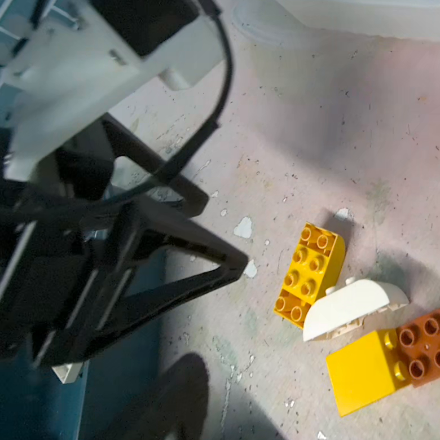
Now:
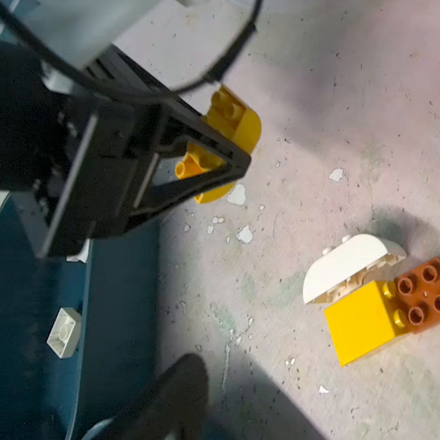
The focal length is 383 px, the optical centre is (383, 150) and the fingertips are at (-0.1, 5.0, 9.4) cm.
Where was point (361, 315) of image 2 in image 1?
[361, 364]
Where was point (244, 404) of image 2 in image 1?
out of view
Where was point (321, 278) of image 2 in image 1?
[323, 318]
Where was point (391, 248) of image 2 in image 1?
[393, 295]
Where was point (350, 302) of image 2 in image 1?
[351, 350]
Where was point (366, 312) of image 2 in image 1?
[367, 362]
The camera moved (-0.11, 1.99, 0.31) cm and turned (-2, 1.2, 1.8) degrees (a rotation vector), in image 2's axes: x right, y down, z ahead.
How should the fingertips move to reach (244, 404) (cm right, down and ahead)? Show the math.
Same point in image 1: out of view, so can't triangulate
Estimated depth ≈ 27.4 cm
Right of the camera ≈ -10.0 cm
Down from the camera ≈ 17.0 cm
Offset = (right, down, depth) - fingertips = (-10.0, 17.0, 27.4) - (-0.1, 5.0, 9.4) = (-9.9, 12.0, 18.0) cm
Between the fingers? no
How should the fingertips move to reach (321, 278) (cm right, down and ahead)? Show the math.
Same point in image 1: (323, 318)
Lens distortion: small, but non-square pixels can throw off triangulation
Estimated depth ≈ 24.0 cm
Right of the camera ≈ -3.9 cm
Down from the camera ≈ 7.5 cm
Offset = (right, down, depth) - fingertips = (-3.9, 7.5, 24.0) - (-0.1, 5.0, 9.4) = (-3.8, 2.5, 14.6) cm
Between the fingers? no
